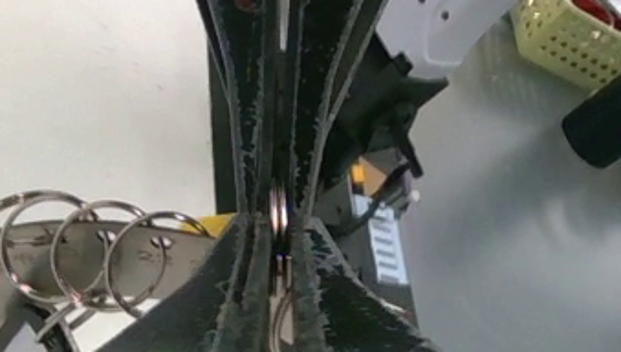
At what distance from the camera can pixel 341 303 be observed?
9.9 cm

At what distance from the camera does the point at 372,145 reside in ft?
1.883

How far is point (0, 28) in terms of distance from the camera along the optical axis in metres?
0.534

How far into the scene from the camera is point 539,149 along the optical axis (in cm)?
81.2

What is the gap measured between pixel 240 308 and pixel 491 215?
63.5 centimetres

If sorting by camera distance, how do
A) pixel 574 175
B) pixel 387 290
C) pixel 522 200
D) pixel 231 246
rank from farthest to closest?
pixel 574 175 > pixel 522 200 > pixel 387 290 > pixel 231 246

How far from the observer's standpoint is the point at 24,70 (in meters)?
0.528

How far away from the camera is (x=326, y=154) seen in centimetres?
59.1

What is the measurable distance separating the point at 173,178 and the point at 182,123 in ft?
0.165

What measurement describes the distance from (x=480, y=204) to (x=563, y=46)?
25.4 centimetres

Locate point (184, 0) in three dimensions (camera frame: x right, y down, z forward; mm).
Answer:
(-104, -144, 647)

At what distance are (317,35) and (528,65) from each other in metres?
0.788

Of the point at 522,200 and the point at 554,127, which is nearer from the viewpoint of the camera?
the point at 522,200

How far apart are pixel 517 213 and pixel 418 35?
0.281 m

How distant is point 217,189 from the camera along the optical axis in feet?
1.845

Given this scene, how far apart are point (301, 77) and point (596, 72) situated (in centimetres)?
80.8

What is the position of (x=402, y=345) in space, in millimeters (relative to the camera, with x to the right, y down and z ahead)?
(10, 18, 86)

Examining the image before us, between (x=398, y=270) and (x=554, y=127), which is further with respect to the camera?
(x=554, y=127)

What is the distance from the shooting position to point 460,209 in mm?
695

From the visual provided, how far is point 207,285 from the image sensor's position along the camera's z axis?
4.13 inches

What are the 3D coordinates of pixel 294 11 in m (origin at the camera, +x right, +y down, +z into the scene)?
(-0.003, -0.030, 0.145)

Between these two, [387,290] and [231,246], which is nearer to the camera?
[231,246]

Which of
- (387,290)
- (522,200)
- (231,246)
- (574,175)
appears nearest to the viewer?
(231,246)
